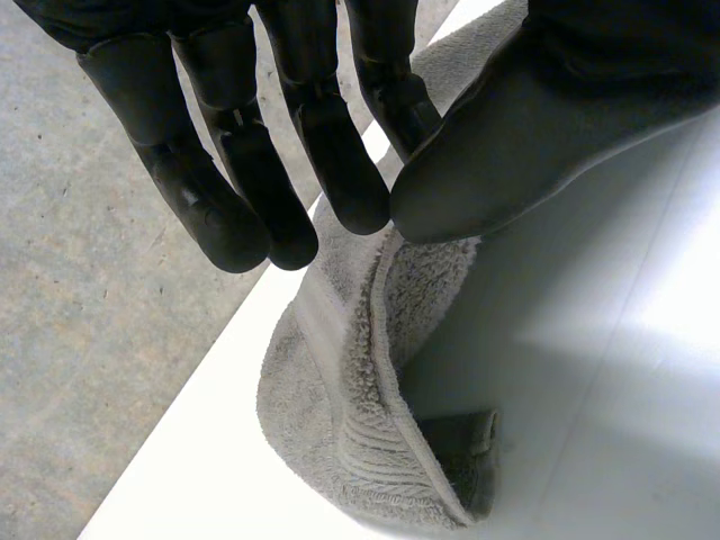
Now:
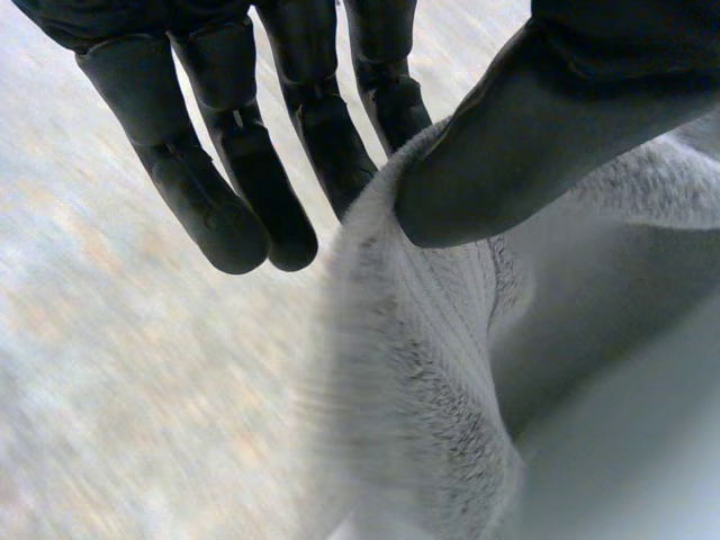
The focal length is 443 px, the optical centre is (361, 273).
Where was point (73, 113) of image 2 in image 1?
out of view
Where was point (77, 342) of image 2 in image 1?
out of view
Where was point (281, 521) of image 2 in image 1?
[128, 386]
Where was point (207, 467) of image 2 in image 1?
[35, 361]
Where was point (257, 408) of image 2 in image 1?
[70, 298]
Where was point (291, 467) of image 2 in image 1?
[124, 340]
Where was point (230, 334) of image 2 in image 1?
[14, 235]
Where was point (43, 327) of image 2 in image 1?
out of view
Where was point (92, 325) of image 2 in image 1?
out of view
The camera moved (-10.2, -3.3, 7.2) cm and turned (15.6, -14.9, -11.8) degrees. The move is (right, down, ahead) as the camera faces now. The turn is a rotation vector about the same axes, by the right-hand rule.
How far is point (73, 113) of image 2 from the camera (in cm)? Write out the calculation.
In image 1: out of view, so can't triangulate
Depth ≈ 52.4 cm
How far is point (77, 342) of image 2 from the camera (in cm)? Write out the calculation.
In image 1: out of view, so can't triangulate
Depth ≈ 48.7 cm
